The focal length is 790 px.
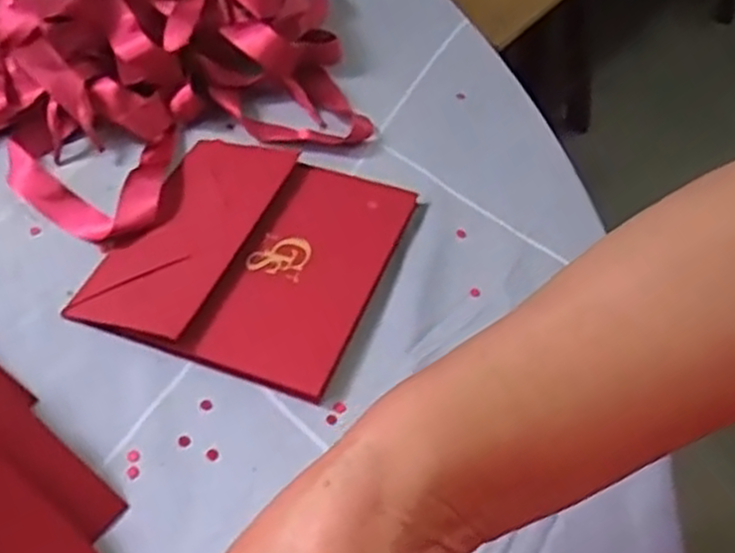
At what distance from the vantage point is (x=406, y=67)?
1.721ft

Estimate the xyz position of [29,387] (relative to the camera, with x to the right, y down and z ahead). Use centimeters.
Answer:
(-15.5, 5.1, 36.0)

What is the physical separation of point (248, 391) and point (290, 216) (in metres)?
0.105

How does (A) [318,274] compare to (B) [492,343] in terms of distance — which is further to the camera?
(A) [318,274]

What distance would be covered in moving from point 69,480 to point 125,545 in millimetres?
34

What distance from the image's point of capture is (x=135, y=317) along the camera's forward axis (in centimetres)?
37.4

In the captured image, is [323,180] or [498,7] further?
[498,7]

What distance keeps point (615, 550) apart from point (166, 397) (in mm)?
204

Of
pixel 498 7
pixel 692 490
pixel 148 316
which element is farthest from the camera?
pixel 498 7

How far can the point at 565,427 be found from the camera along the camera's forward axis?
221mm

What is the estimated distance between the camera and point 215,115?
1.592 feet

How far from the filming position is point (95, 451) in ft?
1.112

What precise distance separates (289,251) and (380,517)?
0.223 metres

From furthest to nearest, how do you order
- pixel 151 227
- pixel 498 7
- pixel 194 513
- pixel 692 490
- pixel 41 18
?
1. pixel 498 7
2. pixel 692 490
3. pixel 41 18
4. pixel 151 227
5. pixel 194 513

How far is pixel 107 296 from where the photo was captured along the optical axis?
0.391 metres

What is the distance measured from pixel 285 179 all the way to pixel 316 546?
0.901 ft

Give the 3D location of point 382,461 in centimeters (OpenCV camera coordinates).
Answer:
(0.4, 4.9, 20.6)

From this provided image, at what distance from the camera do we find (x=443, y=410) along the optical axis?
211 millimetres

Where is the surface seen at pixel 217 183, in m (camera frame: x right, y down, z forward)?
(-0.084, -0.052, 0.437)

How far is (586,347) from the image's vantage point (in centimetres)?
22.3

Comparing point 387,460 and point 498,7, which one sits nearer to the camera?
point 387,460

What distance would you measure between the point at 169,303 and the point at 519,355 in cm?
21.0

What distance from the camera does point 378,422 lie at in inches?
8.42
